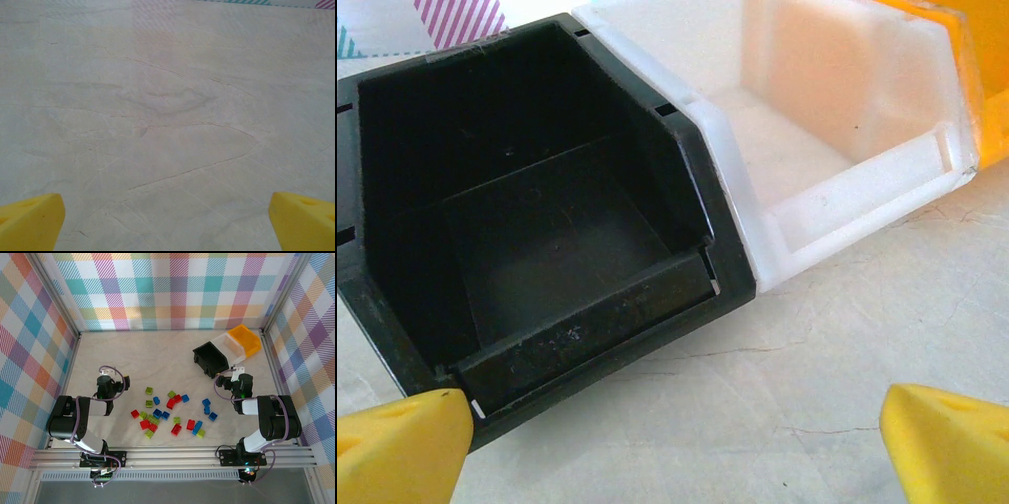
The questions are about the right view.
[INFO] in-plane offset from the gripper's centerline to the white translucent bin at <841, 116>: Right by 95 millimetres and up by 39 millimetres.
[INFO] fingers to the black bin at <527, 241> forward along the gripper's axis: 135 millimetres.
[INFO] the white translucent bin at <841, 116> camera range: 231 millimetres.
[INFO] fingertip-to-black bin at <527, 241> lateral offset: Left by 79 millimetres.
